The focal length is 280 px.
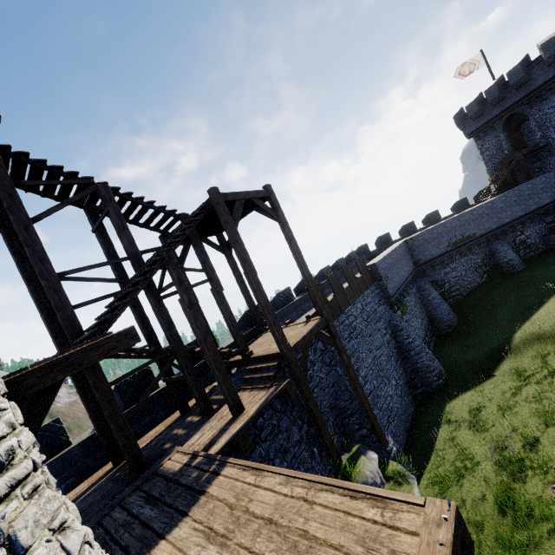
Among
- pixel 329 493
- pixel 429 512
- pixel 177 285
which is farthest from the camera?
pixel 177 285

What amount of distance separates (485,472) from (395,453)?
3113 millimetres

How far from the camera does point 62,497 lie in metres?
3.64

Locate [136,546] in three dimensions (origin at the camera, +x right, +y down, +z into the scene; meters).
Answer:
(-2.35, 4.49, 4.63)

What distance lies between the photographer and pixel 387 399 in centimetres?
1540

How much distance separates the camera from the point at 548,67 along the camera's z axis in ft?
76.6

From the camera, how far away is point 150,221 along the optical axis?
1092 cm

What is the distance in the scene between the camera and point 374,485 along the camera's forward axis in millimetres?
8750

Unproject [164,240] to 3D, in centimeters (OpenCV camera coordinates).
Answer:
(-478, -156, 1172)

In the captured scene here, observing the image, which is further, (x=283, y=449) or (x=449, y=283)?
(x=449, y=283)

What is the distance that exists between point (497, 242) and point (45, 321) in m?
32.8

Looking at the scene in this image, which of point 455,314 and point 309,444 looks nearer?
point 309,444

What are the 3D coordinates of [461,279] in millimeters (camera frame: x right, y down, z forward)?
(17203, 202, 25906)

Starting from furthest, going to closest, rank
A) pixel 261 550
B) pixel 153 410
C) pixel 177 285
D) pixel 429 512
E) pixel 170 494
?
pixel 153 410
pixel 177 285
pixel 170 494
pixel 261 550
pixel 429 512

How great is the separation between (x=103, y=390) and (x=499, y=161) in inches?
1616

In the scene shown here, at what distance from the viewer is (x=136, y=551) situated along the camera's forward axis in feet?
14.8

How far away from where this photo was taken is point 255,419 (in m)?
8.11

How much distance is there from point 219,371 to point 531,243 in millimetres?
32441

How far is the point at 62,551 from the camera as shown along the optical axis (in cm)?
316

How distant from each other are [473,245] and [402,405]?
18.0 m

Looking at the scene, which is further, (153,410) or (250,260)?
(153,410)

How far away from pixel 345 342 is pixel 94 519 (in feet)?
36.9

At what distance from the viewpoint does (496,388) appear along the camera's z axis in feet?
49.2
